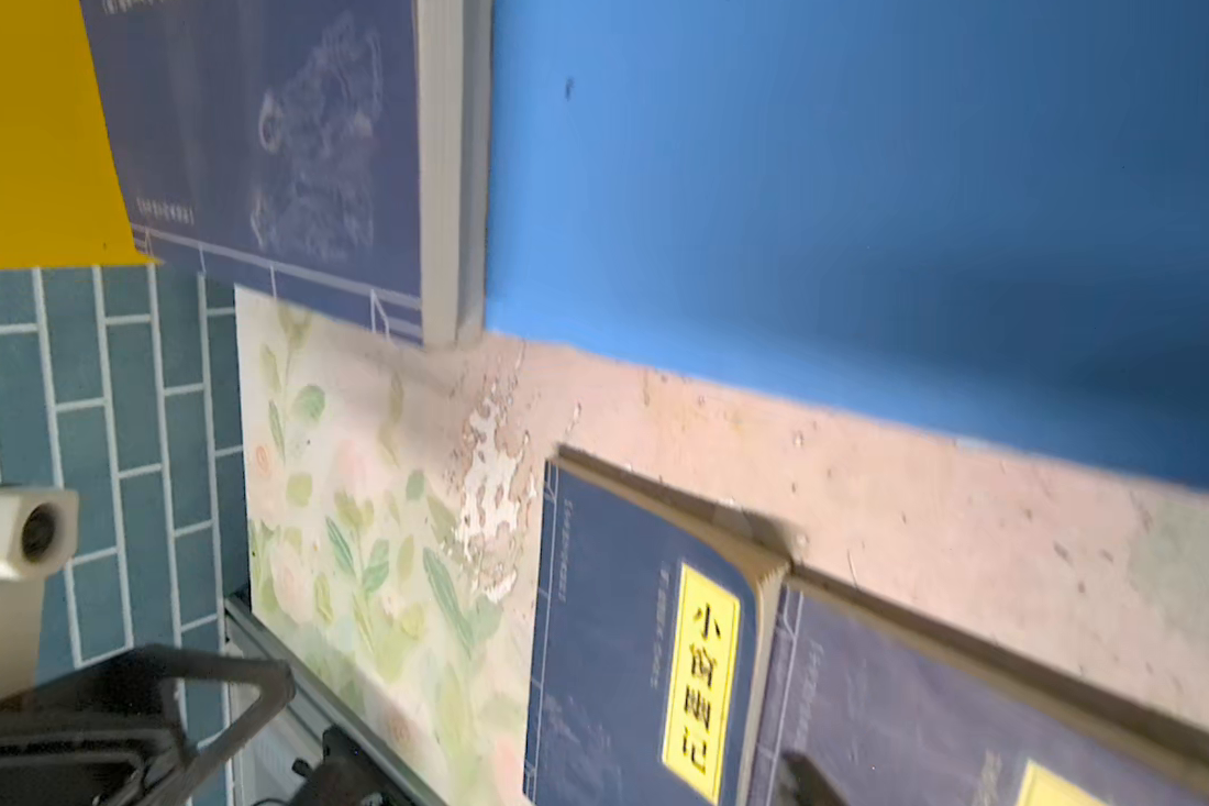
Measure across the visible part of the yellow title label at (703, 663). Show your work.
Physical size: about 8.8 cm
Edges: (691, 785), (712, 581)
Apparent size = sqrt((712 - 691)^2 + (785 - 581)^2) = 205 px
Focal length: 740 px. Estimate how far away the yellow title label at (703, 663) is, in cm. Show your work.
Distance from the camera = focal length * physical size / apparent size = 740 * 8.8 / 205 = 31.8 cm
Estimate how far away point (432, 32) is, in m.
0.147
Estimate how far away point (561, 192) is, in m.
0.152
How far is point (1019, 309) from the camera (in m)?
0.097
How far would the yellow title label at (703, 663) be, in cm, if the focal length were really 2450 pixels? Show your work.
Distance from the camera = focal length * physical size / apparent size = 2450 * 8.8 / 205 = 105.2 cm
